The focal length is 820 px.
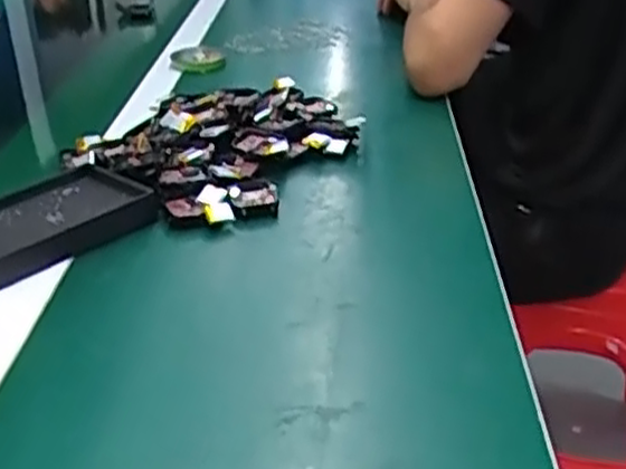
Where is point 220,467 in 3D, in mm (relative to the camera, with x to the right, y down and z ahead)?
(-46, 117, 413)

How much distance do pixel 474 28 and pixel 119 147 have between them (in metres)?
0.380

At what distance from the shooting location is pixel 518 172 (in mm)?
1045

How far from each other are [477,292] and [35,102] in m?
1.492

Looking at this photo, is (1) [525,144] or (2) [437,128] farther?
(1) [525,144]

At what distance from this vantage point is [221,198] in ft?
2.096

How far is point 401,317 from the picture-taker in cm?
52.9

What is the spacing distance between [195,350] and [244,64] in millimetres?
595

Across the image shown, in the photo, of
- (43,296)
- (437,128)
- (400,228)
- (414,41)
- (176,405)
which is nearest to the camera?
(176,405)

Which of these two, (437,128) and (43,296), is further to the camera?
(437,128)

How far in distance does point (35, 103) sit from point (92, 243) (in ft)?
4.363

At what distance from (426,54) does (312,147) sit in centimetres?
22.9

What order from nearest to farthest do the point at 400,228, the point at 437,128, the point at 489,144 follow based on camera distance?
the point at 400,228 < the point at 437,128 < the point at 489,144

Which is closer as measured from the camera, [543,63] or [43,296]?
[43,296]

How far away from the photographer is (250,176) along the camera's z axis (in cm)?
68.4

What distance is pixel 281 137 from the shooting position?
72.0cm

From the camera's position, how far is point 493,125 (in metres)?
1.032

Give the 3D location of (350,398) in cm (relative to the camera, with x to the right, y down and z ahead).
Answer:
(2.1, 9.0, 45.3)

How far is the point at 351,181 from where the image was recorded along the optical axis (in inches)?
27.74

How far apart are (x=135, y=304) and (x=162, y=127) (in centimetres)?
25.8

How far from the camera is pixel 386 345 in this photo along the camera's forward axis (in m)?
0.498

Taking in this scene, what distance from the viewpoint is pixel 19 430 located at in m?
0.440

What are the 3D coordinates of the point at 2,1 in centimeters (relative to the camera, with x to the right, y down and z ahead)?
(-61.0, -45.8, 161.3)
